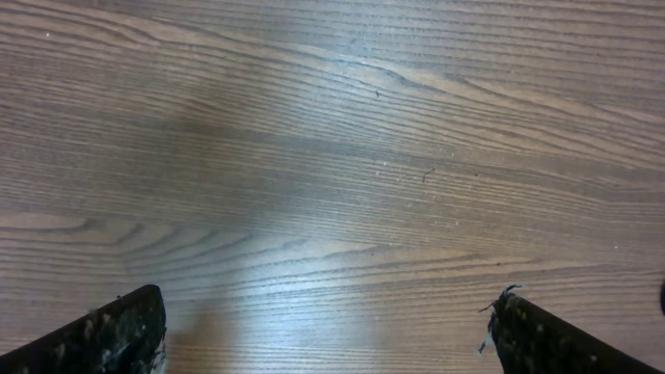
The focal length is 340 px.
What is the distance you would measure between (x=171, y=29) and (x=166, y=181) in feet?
0.39

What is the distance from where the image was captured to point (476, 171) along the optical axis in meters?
0.32

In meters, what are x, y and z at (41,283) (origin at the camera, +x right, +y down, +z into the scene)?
(-0.254, 0.083, 0.290)

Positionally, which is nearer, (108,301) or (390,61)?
(390,61)

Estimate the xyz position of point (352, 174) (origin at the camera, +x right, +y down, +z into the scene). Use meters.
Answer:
(0.017, -0.012, 0.302)

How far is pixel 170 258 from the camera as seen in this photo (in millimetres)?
300

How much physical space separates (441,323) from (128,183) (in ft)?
1.10

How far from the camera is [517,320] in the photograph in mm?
84

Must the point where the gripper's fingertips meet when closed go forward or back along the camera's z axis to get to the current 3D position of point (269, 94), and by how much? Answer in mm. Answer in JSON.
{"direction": "forward", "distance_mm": 179}

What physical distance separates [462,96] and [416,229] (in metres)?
0.13

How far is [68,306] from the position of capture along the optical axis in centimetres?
29.9

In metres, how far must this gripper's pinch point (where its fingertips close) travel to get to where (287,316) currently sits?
0.26

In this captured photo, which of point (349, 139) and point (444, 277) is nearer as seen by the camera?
point (349, 139)

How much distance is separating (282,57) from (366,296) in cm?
23.7

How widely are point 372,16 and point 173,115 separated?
0.18 meters

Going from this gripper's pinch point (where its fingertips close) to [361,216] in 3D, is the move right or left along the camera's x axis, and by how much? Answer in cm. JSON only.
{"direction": "right", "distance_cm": 2.6}

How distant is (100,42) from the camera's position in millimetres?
247

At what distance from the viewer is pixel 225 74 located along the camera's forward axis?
0.27 metres

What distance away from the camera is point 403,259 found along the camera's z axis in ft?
1.10

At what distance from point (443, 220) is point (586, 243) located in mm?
173

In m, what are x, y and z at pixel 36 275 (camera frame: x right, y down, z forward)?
(-0.256, 0.076, 0.288)

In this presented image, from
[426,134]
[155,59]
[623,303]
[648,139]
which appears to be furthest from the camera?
[623,303]

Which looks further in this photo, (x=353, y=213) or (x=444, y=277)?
(x=444, y=277)

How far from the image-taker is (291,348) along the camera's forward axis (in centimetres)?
34.5

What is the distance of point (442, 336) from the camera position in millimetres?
368

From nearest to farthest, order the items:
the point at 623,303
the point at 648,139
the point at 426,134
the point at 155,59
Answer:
the point at 155,59 < the point at 426,134 < the point at 648,139 < the point at 623,303

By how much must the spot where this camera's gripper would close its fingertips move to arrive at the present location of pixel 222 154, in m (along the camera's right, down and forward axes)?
(-0.091, -0.061, 0.187)
